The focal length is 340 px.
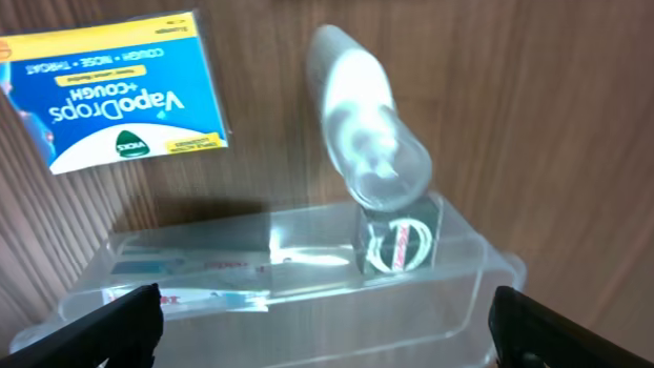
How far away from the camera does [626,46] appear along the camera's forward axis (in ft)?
0.868

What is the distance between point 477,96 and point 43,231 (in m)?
0.355

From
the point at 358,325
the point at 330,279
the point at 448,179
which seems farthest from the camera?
the point at 358,325

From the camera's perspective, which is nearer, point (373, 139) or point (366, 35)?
point (373, 139)

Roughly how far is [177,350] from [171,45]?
31.1 centimetres

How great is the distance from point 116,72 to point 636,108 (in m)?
0.405

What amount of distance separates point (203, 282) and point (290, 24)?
7.41 inches

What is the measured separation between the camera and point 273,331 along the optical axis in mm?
363

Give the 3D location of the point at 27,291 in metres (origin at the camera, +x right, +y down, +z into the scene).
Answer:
(-0.257, 0.093, 0.290)

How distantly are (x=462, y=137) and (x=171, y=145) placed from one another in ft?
0.723

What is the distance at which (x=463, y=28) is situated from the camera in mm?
237

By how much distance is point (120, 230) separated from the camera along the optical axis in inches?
10.81

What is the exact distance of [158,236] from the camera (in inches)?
10.97

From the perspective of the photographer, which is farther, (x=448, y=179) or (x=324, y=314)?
(x=324, y=314)

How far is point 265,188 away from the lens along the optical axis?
10.90 inches

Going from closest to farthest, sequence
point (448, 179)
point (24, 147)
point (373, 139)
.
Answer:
point (373, 139), point (24, 147), point (448, 179)

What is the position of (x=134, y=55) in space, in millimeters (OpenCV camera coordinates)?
(-106, -71, 185)

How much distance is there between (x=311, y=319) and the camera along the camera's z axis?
0.358 metres

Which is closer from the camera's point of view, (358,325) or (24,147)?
(24,147)

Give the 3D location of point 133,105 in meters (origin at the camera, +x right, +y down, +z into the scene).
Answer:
(-0.113, -0.046, 0.197)

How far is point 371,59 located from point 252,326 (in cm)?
30.7

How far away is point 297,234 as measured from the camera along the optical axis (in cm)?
26.0

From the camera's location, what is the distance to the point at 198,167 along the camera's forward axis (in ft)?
0.845
